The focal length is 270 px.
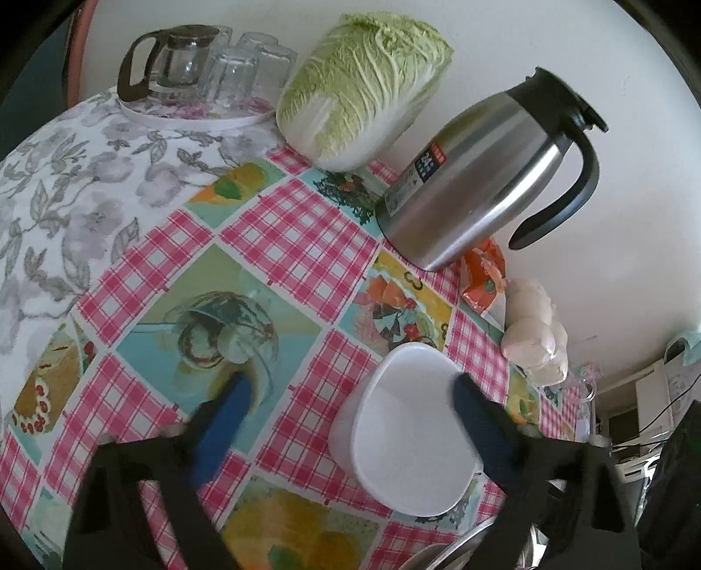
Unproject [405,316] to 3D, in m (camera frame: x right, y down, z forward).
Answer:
(0.056, 0.016, 0.264)

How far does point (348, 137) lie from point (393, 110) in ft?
0.176

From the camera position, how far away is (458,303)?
0.320m

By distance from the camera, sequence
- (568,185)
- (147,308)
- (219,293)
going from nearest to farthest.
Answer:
(147,308) → (219,293) → (568,185)

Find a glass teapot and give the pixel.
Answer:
[192,70]

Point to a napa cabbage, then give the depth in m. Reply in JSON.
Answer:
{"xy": [359, 83], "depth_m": 0.182}

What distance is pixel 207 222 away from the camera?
7.84 inches

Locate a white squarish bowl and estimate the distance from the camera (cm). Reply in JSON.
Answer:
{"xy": [407, 443], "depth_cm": 20.2}

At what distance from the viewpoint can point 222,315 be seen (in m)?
0.177

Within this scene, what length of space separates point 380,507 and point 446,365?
0.419 feet

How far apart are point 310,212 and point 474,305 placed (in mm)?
220

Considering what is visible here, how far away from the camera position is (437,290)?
0.312 metres

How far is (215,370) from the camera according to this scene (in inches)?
6.28

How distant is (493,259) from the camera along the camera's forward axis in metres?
0.360

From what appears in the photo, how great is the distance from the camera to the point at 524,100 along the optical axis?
153mm

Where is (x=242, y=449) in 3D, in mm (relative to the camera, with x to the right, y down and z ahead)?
(-69, 96, 145)

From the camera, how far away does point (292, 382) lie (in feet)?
0.600

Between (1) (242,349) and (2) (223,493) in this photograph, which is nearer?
(2) (223,493)

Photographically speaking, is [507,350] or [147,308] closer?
[147,308]

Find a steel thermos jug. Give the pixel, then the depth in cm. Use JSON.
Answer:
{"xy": [482, 175], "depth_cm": 21.3}

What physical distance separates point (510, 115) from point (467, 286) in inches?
8.12
